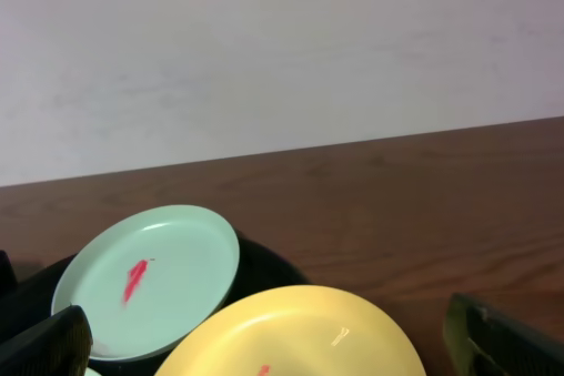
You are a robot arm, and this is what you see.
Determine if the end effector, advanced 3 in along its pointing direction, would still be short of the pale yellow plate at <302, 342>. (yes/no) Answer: Yes.
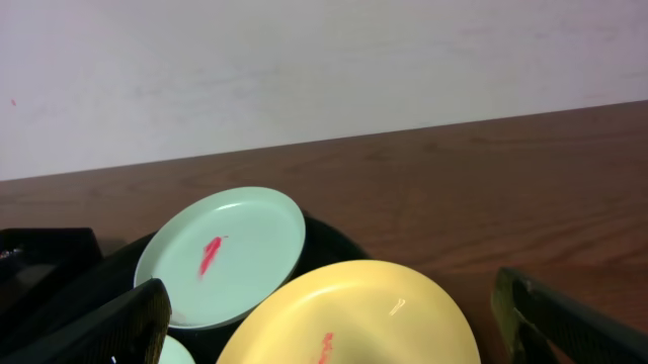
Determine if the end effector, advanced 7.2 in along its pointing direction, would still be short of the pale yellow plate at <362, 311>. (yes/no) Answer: No.
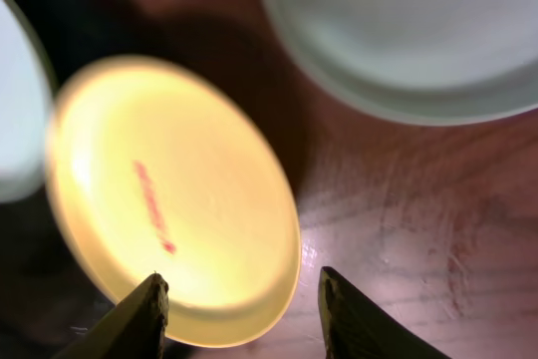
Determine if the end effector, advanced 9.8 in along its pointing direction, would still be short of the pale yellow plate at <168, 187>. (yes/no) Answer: No.
